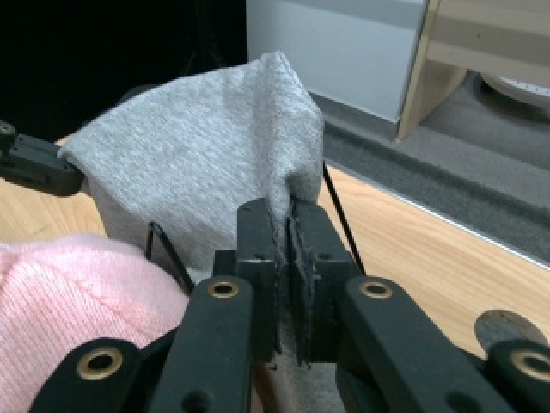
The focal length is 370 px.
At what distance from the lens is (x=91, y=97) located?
1.41 metres

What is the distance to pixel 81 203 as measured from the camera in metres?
0.41

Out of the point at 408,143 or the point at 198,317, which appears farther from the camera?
the point at 408,143

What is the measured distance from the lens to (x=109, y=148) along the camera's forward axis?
188 millimetres

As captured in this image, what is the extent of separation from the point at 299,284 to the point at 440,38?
1.33m

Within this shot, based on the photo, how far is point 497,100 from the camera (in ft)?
5.32

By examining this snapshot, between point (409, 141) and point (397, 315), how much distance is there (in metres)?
1.49

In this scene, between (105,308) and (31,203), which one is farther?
(31,203)

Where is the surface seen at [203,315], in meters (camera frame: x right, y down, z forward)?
(-0.012, 0.019, 0.063)

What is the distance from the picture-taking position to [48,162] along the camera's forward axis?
198 millimetres

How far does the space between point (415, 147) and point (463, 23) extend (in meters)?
0.43

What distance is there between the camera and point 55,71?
125.0 cm

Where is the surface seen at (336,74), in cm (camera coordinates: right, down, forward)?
(23.6, -51.6, 148.5)

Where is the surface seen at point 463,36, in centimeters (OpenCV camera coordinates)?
(55.5, -50.2, 114.6)

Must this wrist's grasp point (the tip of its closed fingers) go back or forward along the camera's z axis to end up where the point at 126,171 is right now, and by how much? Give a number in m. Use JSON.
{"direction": "forward", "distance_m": 0.068}

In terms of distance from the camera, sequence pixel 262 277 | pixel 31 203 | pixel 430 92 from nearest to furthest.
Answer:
pixel 262 277 < pixel 31 203 < pixel 430 92

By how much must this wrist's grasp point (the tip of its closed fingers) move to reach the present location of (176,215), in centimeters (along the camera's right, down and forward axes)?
(-4.5, -0.4, 5.3)

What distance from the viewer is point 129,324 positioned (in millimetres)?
111

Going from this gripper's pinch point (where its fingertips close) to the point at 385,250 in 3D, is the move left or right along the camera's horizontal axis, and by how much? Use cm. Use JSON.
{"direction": "right", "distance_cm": 10.2}

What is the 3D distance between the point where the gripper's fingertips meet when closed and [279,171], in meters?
0.02

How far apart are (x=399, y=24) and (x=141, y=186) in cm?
127.1

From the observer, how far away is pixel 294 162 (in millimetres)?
116

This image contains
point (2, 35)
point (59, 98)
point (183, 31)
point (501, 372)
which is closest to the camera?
point (501, 372)

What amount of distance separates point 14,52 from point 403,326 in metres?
1.45

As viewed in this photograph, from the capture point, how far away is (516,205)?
119.7 centimetres

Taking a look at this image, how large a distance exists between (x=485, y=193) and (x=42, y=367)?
4.441 ft

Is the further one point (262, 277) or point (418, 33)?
point (418, 33)
